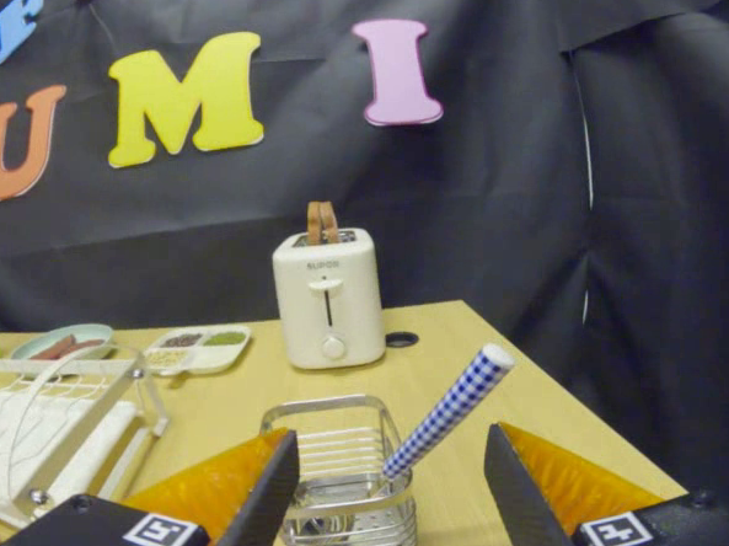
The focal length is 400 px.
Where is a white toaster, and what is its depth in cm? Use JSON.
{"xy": [328, 301], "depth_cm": 43.3}
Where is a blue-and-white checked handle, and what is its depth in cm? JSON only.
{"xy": [454, 411], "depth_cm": 13.6}
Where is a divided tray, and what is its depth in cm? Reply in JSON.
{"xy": [198, 348], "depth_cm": 51.9}
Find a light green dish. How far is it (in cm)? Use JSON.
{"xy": [63, 343], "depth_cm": 49.8}
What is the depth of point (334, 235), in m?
0.502
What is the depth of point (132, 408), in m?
0.328
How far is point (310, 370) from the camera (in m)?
0.451
